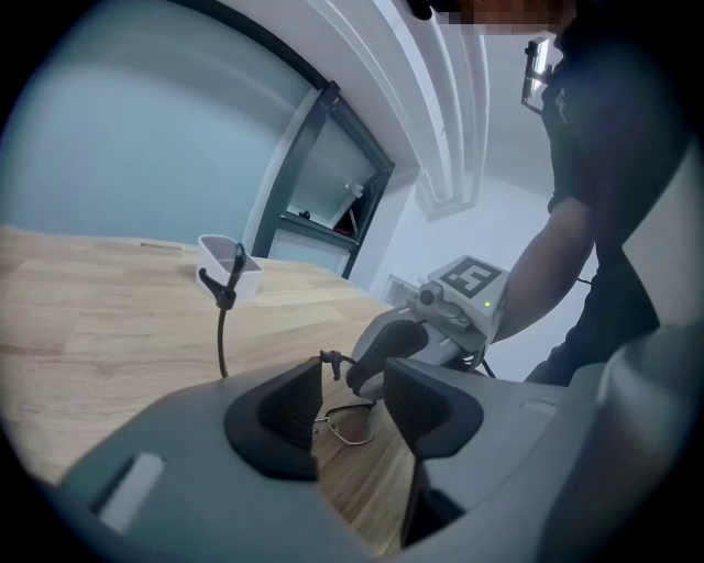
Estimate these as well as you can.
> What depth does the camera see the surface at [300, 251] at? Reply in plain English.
It's roughly 1.22 m from the lens.
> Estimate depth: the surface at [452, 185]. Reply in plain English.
About 1.73 m from the camera.
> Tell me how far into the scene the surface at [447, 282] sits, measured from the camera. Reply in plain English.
Depth: 0.17 m.
